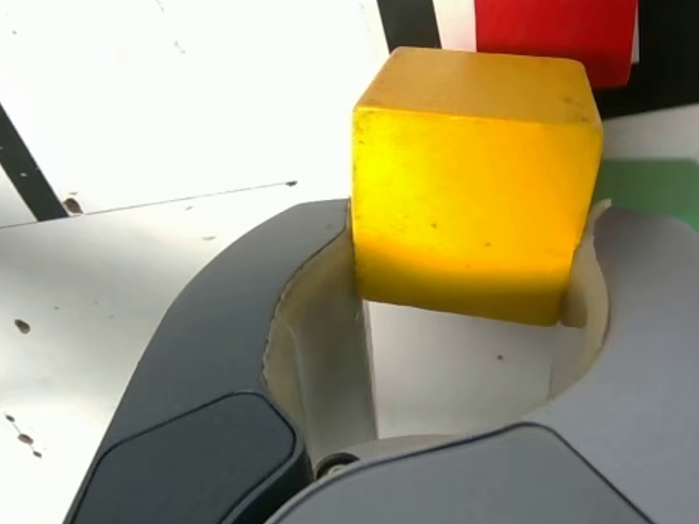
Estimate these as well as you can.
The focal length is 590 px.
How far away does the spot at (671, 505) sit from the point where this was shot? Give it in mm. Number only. 54
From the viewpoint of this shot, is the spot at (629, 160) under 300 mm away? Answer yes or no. yes
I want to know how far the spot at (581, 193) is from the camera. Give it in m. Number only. 0.093
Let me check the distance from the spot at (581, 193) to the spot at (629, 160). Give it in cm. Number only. 12.9
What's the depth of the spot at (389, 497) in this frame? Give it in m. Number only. 0.058
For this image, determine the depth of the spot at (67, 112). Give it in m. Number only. 0.246
